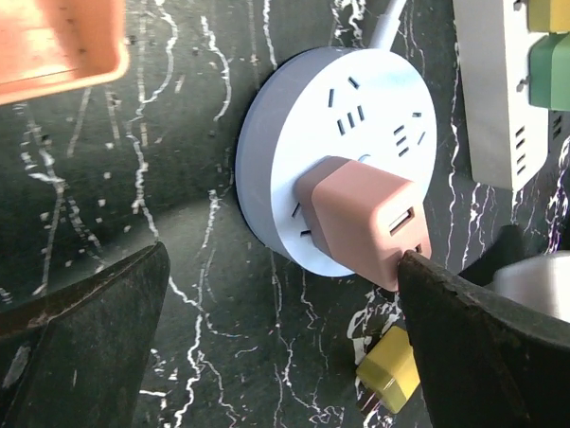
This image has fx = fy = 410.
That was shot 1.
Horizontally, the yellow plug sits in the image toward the right.
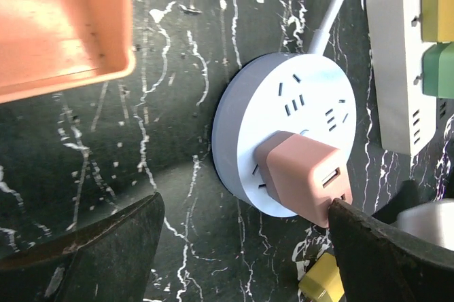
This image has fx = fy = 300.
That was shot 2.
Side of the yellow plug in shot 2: right.
